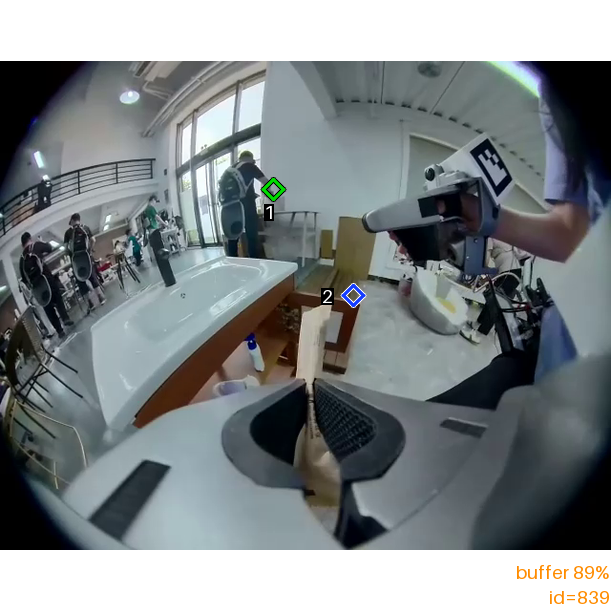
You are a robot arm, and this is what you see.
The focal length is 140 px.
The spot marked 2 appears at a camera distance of 5.7 ft.
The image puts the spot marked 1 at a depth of 6.8 ft.
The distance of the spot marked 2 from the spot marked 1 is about 7.4 ft.
